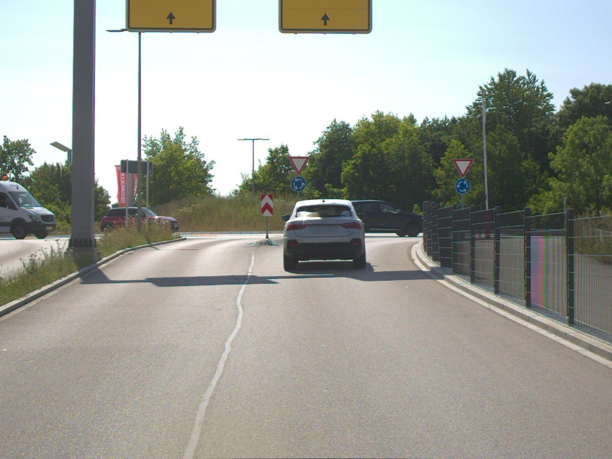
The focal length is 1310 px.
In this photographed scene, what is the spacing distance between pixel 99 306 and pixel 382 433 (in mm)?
12022

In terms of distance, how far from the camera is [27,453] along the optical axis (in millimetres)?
8254

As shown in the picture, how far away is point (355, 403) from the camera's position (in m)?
10.2

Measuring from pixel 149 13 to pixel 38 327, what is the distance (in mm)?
17737

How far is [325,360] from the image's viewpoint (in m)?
12.9

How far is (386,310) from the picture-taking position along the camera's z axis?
18.8m

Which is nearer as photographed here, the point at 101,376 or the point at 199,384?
the point at 199,384

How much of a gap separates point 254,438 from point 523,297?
11275 mm

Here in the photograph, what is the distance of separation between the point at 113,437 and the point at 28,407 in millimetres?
1661

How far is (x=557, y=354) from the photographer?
13205 millimetres

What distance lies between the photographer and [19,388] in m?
11.3

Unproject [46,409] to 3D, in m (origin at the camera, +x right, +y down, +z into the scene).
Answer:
(-1.98, 1.37, 10.03)

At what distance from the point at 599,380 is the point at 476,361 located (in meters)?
1.77

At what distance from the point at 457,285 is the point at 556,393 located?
12.7 metres

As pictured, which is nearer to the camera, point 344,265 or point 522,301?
point 522,301

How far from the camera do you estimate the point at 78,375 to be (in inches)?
480

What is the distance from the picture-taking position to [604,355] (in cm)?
1312

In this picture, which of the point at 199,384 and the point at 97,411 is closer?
the point at 97,411

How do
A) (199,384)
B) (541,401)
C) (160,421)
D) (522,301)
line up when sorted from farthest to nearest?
1. (522,301)
2. (199,384)
3. (541,401)
4. (160,421)

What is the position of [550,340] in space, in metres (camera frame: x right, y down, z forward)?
(2.71, 1.22, 14.50)

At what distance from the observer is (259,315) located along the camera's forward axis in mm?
18142

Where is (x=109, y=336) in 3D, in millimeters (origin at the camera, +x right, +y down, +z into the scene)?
(-2355, 1279, 15730)

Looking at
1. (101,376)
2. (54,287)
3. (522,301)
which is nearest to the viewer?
(101,376)
